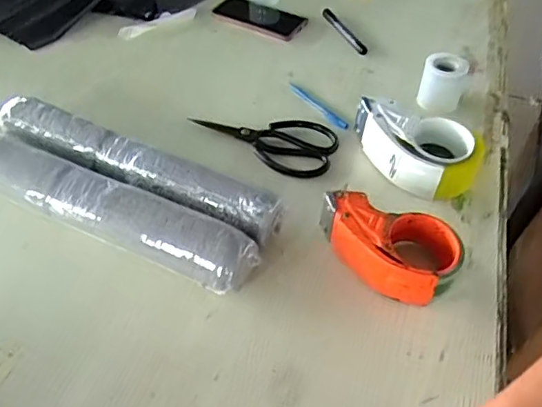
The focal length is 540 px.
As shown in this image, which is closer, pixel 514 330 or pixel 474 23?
pixel 474 23

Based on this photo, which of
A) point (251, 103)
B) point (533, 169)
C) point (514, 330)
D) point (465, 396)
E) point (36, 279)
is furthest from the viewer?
point (514, 330)

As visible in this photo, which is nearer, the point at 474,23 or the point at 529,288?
the point at 474,23

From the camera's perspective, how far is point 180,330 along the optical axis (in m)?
0.553

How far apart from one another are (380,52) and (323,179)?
0.285 meters

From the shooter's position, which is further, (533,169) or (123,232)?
(533,169)

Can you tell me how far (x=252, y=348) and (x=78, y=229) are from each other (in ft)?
0.776

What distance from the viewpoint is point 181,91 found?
78.0 centimetres

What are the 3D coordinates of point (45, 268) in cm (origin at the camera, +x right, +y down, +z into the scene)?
(-24.6, 7.1, 59.1)

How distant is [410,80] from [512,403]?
553 millimetres

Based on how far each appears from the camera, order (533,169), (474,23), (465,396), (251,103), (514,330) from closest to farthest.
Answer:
(465,396)
(251,103)
(474,23)
(533,169)
(514,330)

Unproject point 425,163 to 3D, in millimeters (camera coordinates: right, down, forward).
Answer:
(182, -47, 639)

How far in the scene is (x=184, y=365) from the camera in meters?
0.531

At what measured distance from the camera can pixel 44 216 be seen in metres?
0.615

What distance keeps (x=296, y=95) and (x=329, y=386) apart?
16.41 inches

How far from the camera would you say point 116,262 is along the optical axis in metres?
0.589

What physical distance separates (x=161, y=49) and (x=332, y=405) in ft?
1.881

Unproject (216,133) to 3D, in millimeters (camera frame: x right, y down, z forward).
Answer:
(-74, -95, 734)

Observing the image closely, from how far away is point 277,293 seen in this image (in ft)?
1.919

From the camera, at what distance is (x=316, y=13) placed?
0.904 metres

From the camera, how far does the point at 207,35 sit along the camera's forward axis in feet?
2.806

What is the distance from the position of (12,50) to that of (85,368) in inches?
22.06

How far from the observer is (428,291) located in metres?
0.544
